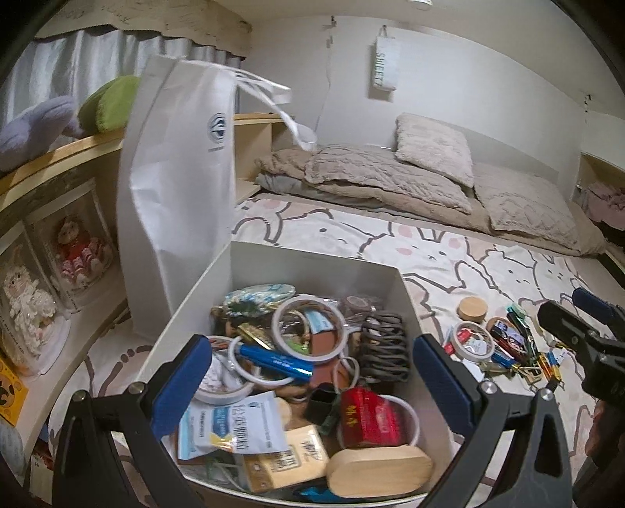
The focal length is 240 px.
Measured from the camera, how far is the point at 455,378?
0.07m

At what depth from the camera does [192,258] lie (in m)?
0.28

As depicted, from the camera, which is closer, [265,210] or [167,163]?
[167,163]

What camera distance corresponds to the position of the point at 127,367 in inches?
9.45

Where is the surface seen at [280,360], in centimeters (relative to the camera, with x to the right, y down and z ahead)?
(-3.1, 9.6, 23.5)

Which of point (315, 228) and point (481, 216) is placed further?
point (481, 216)

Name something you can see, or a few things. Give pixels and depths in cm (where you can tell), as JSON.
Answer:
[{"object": "blue tube", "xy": [275, 362], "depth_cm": 23.2}, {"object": "red pack", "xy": [367, 416], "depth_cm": 17.2}, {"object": "wooden lid", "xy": [473, 309], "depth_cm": 40.1}, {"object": "wooden shelf", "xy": [47, 164]}, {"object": "tall white tote bag", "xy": [180, 188], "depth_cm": 24.0}, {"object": "white open box", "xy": [313, 262], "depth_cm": 35.7}]

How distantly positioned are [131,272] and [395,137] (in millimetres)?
1263

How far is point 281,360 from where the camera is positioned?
0.773 feet

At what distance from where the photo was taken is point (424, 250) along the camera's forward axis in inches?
24.39

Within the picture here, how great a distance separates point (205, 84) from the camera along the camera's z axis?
203 millimetres

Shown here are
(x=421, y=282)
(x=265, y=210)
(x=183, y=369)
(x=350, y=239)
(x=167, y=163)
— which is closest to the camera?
(x=183, y=369)

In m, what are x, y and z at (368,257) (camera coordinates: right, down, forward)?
(0.143, -0.024, 0.572)

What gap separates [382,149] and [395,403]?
3.583 ft

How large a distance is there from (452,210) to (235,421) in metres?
0.94

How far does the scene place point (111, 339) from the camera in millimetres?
264

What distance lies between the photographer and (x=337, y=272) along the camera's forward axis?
362 millimetres

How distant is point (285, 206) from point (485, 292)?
2.096 feet
